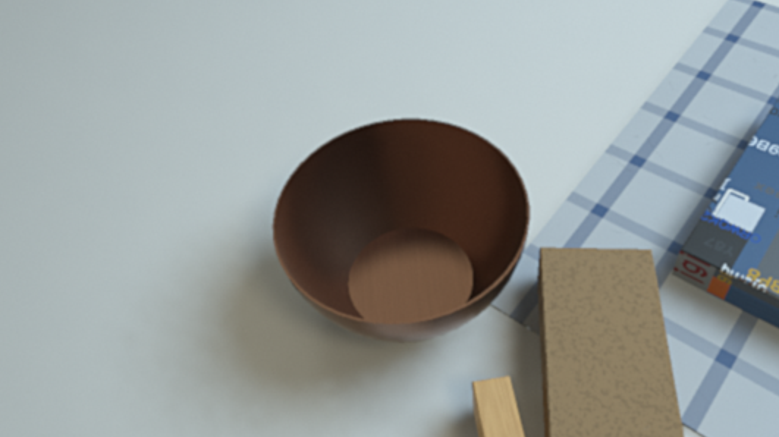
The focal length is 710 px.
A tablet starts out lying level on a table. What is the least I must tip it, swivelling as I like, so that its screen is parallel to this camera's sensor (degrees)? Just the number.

38

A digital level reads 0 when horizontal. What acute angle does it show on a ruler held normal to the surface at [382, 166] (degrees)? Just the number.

23

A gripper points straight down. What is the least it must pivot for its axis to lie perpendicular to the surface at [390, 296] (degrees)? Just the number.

0

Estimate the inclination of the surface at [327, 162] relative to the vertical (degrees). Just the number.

11

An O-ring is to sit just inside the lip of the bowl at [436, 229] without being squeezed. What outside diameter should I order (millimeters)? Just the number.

132

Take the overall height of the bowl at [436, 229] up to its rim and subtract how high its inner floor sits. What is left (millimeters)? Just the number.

66

